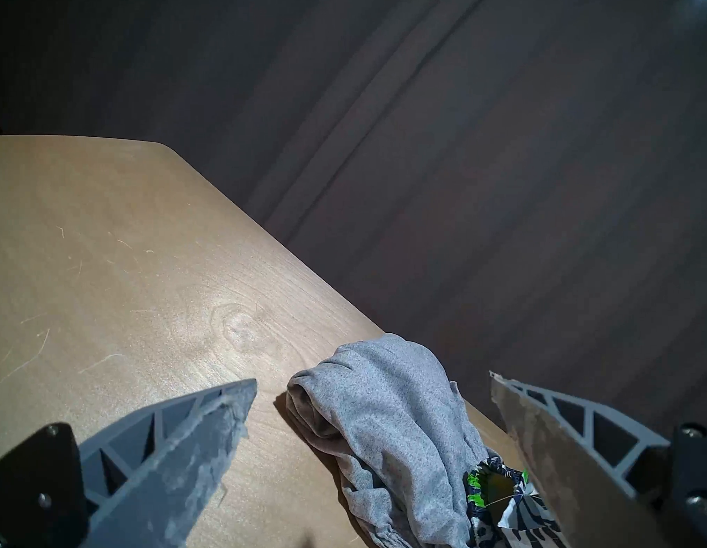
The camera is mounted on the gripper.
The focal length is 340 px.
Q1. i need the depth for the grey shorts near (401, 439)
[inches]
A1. 8.5 in

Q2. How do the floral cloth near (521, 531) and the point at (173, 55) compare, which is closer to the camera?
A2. the floral cloth near (521, 531)

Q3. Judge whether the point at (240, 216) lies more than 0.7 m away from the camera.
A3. nope

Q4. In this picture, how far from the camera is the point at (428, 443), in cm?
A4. 22.7 cm

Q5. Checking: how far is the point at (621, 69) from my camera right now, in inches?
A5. 28.5 in

